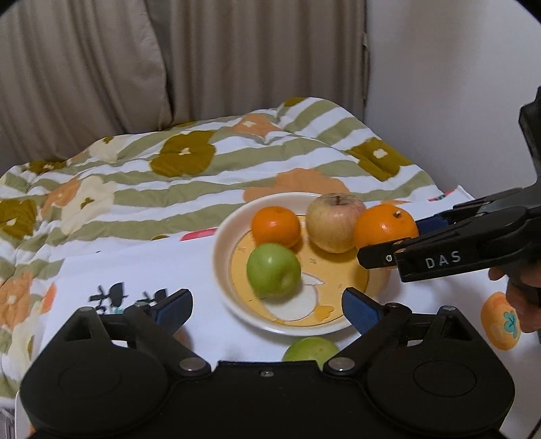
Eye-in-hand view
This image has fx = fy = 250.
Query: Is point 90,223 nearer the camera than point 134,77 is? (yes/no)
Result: Yes.
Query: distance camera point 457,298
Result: 9.5 inches from the camera.
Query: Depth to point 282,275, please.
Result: 9.3 inches.
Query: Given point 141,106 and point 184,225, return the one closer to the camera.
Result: Point 184,225 sits closer.
